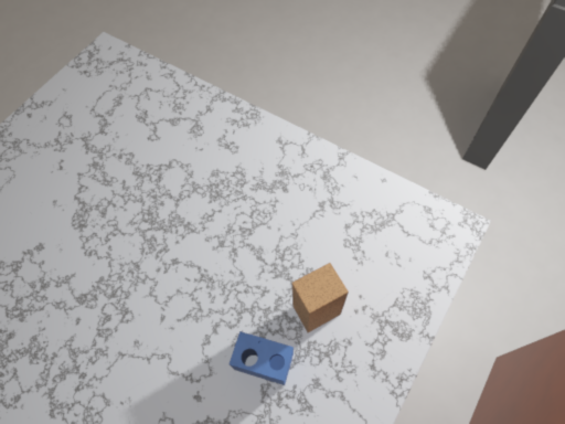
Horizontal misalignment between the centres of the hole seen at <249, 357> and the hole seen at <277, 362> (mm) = 43 millimetres
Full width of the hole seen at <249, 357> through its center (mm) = 26 millimetres
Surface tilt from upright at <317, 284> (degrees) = 90 degrees
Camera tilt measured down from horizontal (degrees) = 63 degrees
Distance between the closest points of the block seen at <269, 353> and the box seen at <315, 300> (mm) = 41 millimetres
